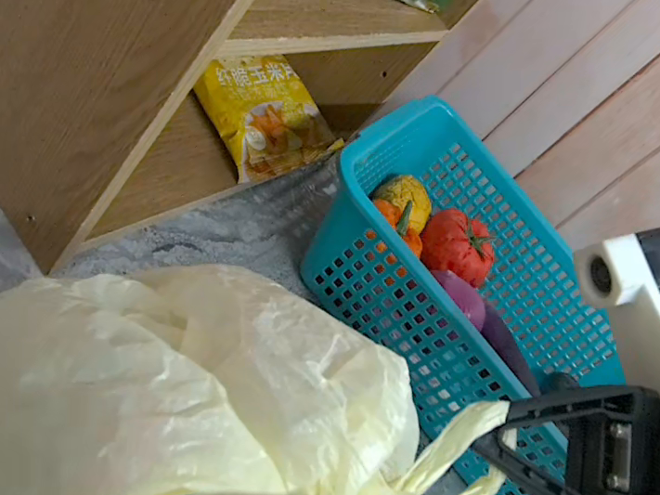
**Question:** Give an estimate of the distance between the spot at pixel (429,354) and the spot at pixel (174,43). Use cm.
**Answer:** around 27.4 cm

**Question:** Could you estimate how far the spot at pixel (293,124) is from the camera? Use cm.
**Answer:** around 52.3 cm

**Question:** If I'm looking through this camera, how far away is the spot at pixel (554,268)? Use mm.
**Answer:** around 616 mm

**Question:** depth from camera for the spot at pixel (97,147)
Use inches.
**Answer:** around 12.1 in

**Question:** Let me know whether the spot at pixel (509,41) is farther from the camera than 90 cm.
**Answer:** nope

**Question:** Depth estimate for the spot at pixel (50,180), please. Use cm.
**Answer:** around 33.2 cm

